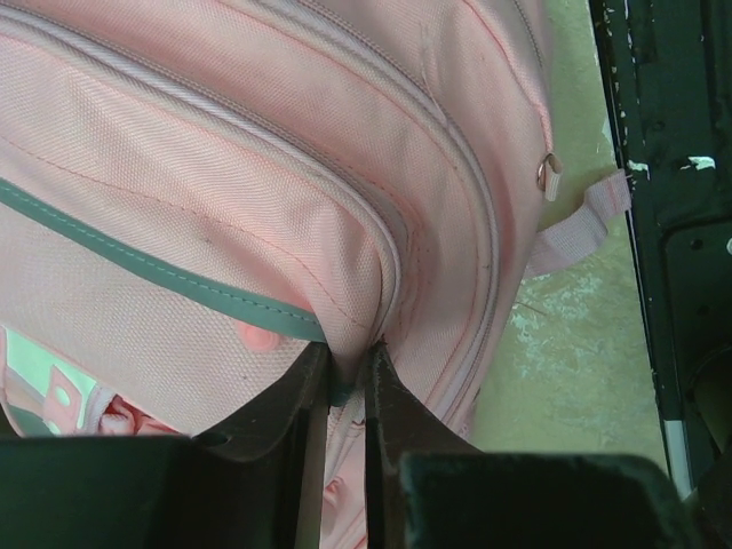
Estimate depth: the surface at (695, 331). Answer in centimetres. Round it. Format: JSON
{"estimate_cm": 26}
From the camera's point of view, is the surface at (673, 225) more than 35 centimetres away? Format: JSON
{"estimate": false}
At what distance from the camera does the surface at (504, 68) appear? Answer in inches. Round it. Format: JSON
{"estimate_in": 6}
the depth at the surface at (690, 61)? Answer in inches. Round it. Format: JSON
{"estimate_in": 9}
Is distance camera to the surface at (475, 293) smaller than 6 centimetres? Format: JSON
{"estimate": false}
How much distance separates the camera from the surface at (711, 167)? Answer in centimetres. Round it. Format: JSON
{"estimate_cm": 23}
